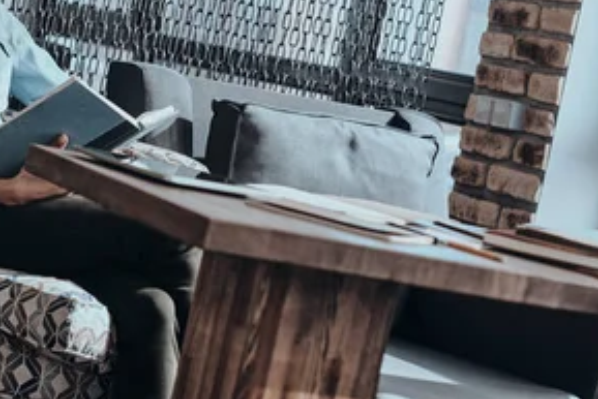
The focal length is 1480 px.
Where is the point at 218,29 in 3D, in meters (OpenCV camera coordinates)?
(-0.21, -0.45, 3.89)

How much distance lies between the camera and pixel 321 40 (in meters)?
4.01

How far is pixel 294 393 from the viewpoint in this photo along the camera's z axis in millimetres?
1864

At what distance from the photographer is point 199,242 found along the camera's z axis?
1652 mm

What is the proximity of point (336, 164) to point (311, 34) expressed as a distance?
0.94 metres

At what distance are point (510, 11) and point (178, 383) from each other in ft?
7.13

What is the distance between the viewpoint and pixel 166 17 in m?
3.87

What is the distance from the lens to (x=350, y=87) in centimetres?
397

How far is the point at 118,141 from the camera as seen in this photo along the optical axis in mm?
2398

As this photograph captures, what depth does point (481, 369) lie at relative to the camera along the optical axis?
2.83 m

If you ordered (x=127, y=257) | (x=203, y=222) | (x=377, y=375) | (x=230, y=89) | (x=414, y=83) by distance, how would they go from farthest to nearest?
1. (x=414, y=83)
2. (x=230, y=89)
3. (x=127, y=257)
4. (x=377, y=375)
5. (x=203, y=222)

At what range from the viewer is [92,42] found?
381 cm

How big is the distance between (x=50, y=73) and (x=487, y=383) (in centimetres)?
108

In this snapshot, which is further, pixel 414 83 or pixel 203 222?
pixel 414 83

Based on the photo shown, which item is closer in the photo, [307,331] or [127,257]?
[307,331]

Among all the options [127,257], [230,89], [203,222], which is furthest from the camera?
[230,89]

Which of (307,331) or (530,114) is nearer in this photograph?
(307,331)

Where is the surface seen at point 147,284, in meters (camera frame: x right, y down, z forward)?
(-0.26, 0.14, 2.52)

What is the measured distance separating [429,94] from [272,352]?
2.43 m

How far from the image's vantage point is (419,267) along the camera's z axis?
1756mm

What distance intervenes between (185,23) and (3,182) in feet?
5.10

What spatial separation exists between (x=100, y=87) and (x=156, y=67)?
0.68 meters

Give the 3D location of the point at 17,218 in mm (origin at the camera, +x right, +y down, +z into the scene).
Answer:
(-479, 32, 2503)
